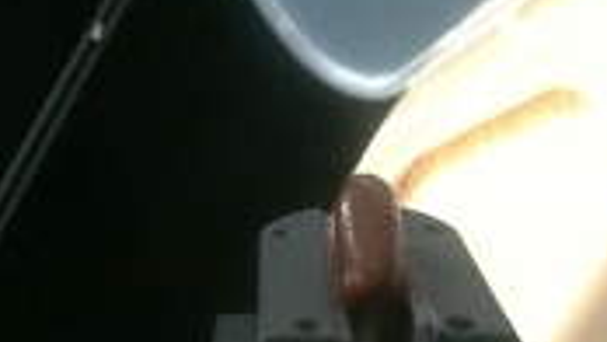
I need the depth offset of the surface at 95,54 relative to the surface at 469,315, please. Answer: How much farther the surface at 95,54 is than the surface at 469,315 from the camera: 117 cm.
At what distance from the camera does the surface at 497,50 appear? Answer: In camera coordinates, the surface at 497,50 has a depth of 26 cm.
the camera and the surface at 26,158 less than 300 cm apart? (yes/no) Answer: yes
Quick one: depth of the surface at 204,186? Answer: The camera sees the surface at 204,186 at a depth of 129 cm.
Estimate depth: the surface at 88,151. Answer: The camera is separated from the surface at 88,151 by 123 cm.
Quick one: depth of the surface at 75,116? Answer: The surface at 75,116 has a depth from the camera of 123 cm.
